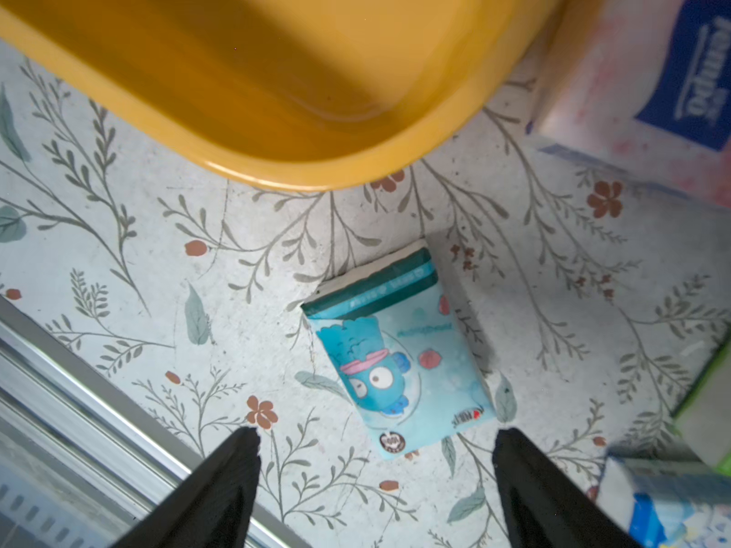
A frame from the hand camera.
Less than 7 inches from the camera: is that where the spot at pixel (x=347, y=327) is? Yes.
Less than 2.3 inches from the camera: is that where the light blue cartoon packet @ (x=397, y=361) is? No.
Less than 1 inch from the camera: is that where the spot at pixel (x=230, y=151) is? No.
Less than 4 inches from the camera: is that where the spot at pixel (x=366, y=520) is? No.
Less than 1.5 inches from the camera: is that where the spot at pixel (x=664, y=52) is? No.
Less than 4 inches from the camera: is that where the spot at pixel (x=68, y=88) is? No.
